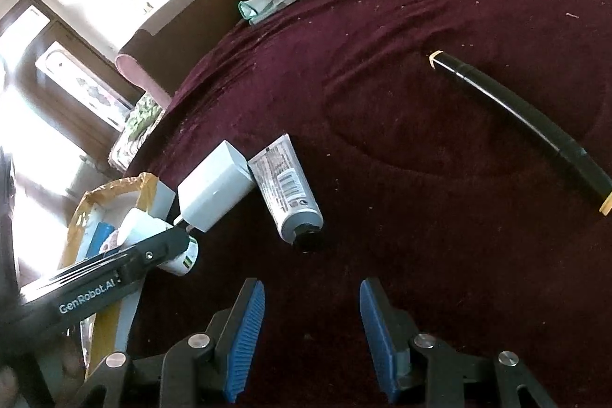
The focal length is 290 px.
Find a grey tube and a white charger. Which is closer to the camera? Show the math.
Grey tube: at (285, 192), depth ~ 15.7 cm
White charger: at (215, 192), depth ~ 18.5 cm
Depths: 15.7 < 18.5
Closer to the camera: grey tube
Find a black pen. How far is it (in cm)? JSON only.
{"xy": [534, 116], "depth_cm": 10.4}
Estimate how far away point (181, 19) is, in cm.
104.4
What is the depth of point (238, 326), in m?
0.086
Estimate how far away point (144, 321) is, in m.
0.197
